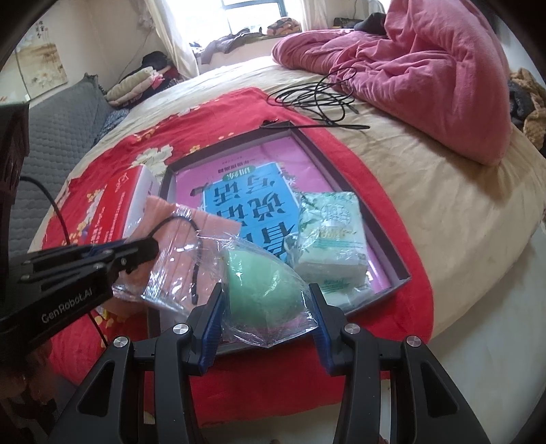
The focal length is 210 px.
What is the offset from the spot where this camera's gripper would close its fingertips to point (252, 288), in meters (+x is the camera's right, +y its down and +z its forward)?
(-0.009, -0.011, -0.034)

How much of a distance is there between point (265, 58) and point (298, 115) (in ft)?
4.552

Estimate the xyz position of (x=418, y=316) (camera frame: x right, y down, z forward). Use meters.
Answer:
(0.136, 0.075, 0.145)

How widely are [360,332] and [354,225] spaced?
0.312 ft

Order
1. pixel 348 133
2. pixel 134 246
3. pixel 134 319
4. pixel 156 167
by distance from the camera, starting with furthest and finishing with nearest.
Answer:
1. pixel 156 167
2. pixel 348 133
3. pixel 134 319
4. pixel 134 246

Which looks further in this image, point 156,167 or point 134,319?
point 156,167

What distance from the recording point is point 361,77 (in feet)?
1.215

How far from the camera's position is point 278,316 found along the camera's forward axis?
0.304 ft

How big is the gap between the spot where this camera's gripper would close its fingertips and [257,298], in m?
0.037

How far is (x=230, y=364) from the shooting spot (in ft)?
0.508

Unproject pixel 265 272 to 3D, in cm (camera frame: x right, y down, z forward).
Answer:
(-0.2, 1.9, 10.1)

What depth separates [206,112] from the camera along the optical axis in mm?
525

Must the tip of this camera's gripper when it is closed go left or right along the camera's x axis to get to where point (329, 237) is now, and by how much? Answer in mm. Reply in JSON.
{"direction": "right", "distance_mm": 42}

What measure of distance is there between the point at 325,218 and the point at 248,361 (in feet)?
0.439

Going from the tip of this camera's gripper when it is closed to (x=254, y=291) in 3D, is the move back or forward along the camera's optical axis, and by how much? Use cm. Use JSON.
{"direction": "back", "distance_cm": 3.5}

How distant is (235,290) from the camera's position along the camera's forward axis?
9.6 cm

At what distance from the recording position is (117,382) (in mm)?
42

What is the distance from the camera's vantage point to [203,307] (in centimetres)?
9.2

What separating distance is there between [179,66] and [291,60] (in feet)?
6.051

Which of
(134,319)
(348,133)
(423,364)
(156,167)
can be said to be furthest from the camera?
(156,167)

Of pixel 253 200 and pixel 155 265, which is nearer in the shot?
pixel 155 265

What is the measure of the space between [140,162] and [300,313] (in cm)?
53.1

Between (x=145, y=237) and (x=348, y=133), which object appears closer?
(x=145, y=237)

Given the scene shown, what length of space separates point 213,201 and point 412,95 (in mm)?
389

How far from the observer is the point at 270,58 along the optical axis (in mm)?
1155

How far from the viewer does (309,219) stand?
0.159m
